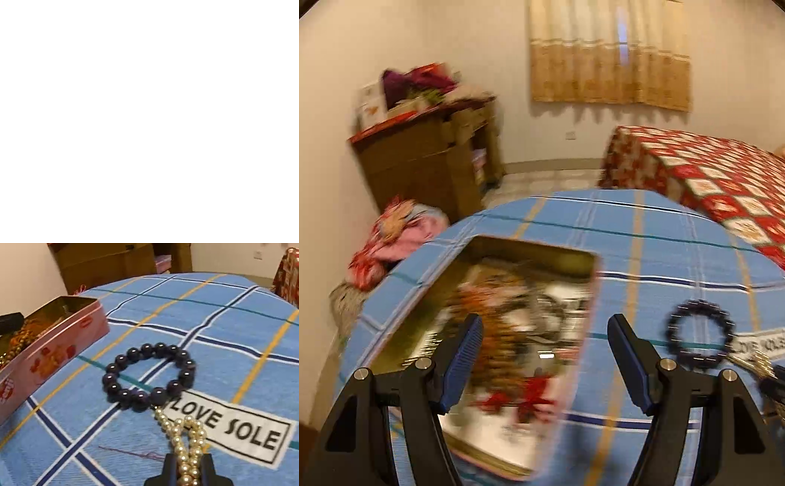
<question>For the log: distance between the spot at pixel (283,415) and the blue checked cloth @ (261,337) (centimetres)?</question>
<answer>Approximately 9.8 cm.</answer>
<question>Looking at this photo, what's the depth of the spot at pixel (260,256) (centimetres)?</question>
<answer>Approximately 168.8 cm.</answer>
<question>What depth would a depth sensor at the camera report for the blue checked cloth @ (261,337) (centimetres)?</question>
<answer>Approximately 18.9 cm.</answer>
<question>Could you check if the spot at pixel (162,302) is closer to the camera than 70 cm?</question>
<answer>Yes.</answer>
